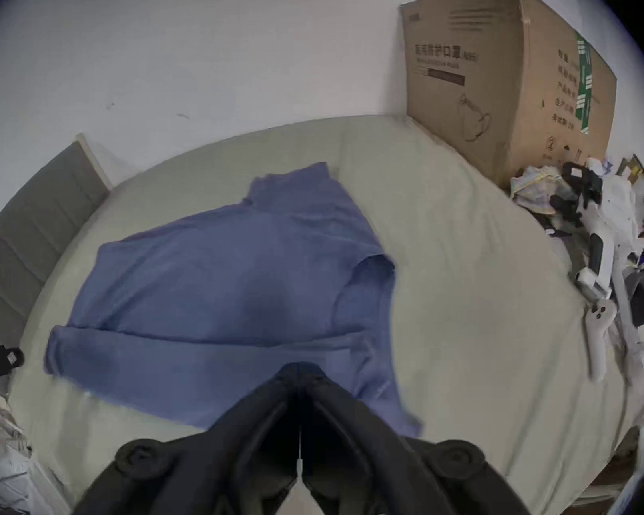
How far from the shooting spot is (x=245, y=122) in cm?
79.1

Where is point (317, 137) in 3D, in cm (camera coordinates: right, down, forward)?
(-0.7, -36.8, 63.9)

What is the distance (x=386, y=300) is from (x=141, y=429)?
1.133ft

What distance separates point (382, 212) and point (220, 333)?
300 mm

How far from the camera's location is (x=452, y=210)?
1.168 ft

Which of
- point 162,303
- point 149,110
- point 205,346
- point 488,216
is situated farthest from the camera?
point 149,110

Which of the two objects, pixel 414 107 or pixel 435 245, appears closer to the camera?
pixel 435 245

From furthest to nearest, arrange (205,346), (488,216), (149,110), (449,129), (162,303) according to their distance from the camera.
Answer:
(149,110) > (449,129) > (488,216) > (162,303) > (205,346)

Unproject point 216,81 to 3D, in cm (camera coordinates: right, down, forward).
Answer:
(-38.1, -68.8, 64.2)

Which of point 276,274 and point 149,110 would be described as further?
point 149,110

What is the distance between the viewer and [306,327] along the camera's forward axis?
0.794 ft

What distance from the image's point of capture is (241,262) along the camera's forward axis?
1.018ft

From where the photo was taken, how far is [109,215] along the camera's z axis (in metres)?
0.569

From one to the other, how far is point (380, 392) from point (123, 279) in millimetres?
460

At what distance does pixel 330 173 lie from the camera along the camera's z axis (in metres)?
0.467

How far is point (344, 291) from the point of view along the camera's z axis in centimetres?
26.8

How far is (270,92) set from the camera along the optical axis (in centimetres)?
71.8

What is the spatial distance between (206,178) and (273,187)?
252mm

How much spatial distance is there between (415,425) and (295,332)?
159 millimetres

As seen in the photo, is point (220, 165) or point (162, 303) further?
point (220, 165)

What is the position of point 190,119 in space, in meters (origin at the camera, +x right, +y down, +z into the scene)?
(-0.527, -0.590, 0.730)

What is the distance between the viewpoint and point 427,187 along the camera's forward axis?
1.334ft

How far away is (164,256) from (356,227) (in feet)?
1.097
